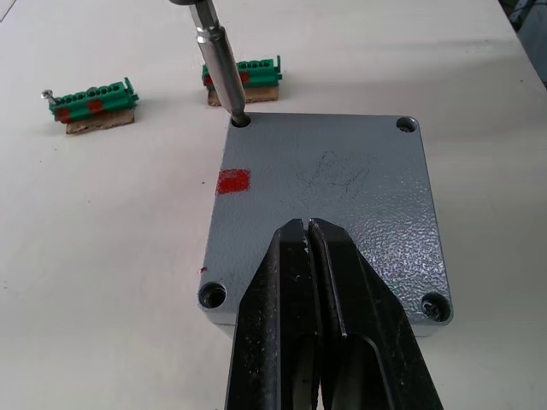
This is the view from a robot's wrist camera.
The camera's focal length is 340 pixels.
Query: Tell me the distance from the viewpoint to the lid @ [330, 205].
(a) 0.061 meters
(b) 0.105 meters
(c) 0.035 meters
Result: b
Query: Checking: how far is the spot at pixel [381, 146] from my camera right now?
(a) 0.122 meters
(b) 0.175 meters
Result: a
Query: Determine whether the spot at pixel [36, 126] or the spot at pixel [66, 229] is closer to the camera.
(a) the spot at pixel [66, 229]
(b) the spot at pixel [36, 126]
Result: a
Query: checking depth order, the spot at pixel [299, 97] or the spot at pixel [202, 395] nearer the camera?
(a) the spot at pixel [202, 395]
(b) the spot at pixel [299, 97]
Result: a
